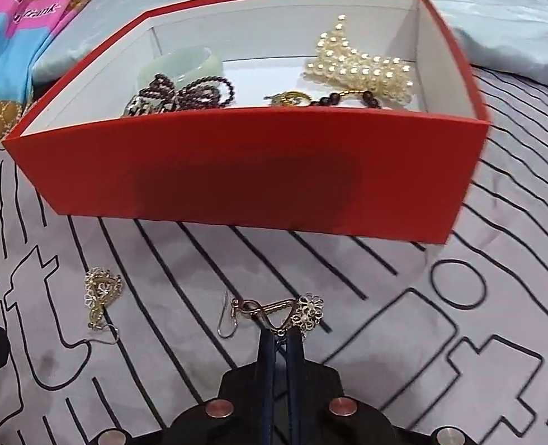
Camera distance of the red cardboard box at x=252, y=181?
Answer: I'd say 5.3 in.
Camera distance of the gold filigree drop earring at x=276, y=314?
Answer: I'd say 5.2 in.
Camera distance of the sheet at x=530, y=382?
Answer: I'd say 3.8 in.
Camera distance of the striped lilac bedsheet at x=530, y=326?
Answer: I'd say 4.3 in.
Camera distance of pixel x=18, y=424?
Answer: I'd say 4.4 in.
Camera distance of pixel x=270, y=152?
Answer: I'd say 4.7 in.
